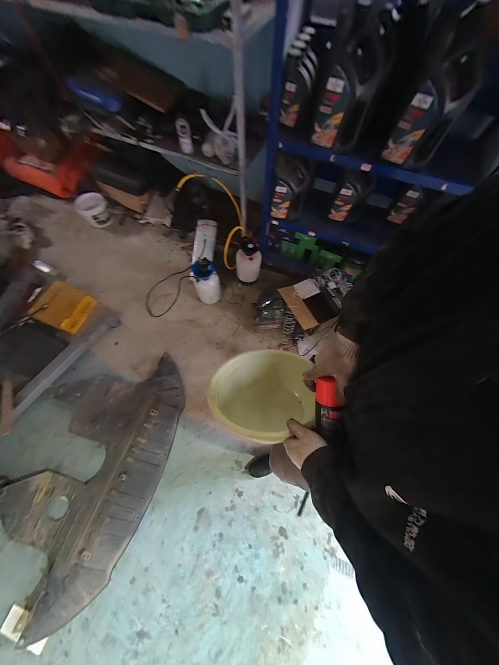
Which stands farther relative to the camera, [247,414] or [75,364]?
[75,364]

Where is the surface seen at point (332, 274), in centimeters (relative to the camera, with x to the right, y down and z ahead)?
(57.8, -39.5, 149.9)

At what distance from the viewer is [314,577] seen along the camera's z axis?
110.6 cm

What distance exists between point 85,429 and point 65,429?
19.6cm

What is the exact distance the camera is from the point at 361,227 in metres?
1.286

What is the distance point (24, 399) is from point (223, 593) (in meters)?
1.535

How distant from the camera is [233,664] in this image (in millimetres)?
989

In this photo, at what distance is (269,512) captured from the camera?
1203 mm

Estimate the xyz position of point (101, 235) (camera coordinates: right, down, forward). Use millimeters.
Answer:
(-1289, -844, 1888)

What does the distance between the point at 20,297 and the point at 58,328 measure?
0.429 meters

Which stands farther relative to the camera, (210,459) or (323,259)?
(323,259)

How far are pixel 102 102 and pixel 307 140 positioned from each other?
47.09 inches

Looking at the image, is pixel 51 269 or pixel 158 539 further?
pixel 51 269

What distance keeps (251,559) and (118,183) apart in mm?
2600

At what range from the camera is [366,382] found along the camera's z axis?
29.6cm

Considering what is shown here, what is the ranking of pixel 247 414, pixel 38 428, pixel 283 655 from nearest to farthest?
pixel 247 414
pixel 283 655
pixel 38 428

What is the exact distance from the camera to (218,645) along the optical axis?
1019mm

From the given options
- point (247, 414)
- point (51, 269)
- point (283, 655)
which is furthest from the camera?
point (51, 269)

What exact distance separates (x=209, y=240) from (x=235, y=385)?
1.360 metres

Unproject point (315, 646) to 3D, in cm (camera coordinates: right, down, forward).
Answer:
(32.1, 152.1, 102.1)

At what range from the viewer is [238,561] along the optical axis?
44.86 inches

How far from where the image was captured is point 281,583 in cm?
108.7

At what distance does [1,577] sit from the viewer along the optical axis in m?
1.213
